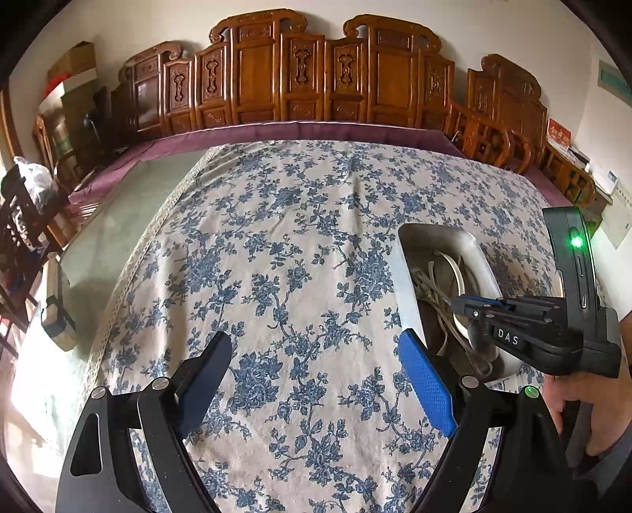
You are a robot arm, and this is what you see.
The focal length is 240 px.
Is the point at (396, 136) or is the point at (444, 349) the farther one from the camera?
=> the point at (396, 136)
What depth does the camera see the point at (378, 147) at?
=> 58.3 cm
closer to camera: the tray at pixel (407, 284) or the point at (291, 172)?
=> the tray at pixel (407, 284)
How much is the distance from the tray at pixel (407, 284) to the point at (119, 362)?
=> 36.0 cm
From the camera, how far is the point at (119, 362)?
=> 21.5 cm
So how far away from us is the point at (338, 418) in this picture?
=> 19.9 cm
What's the straight distance from the point at (510, 376) over to the point at (378, 147)?
=> 60.0 cm
